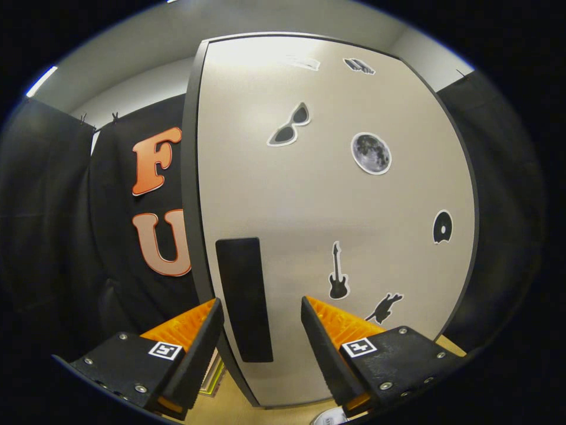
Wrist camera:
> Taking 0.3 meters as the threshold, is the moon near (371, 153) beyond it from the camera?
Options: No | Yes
No
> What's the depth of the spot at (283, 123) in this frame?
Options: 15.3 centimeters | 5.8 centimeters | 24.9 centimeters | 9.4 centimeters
15.3 centimeters
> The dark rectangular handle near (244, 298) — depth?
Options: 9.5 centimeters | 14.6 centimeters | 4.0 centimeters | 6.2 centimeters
14.6 centimeters
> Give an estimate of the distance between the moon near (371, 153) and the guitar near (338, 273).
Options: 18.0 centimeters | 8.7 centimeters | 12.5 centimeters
12.5 centimeters
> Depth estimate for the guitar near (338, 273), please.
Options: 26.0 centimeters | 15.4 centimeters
15.4 centimeters
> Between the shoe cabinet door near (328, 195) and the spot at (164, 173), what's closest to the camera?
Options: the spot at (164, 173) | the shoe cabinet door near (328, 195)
the shoe cabinet door near (328, 195)
